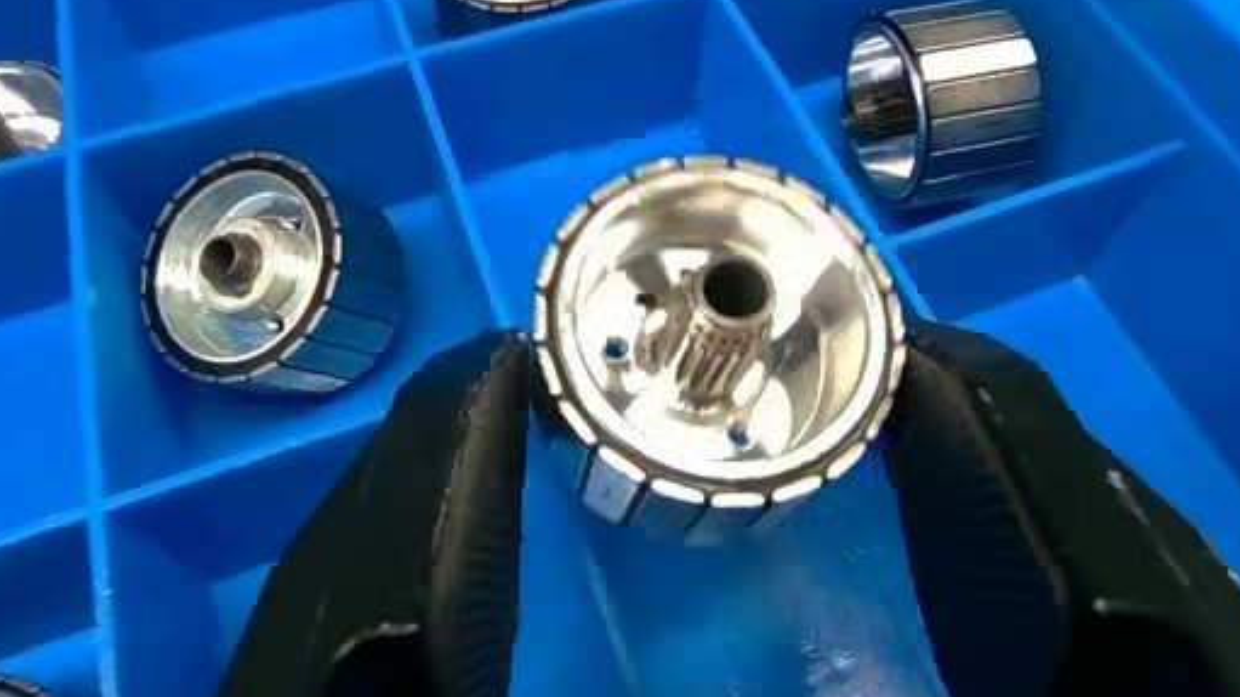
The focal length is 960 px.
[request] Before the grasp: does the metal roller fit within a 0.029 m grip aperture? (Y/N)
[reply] N
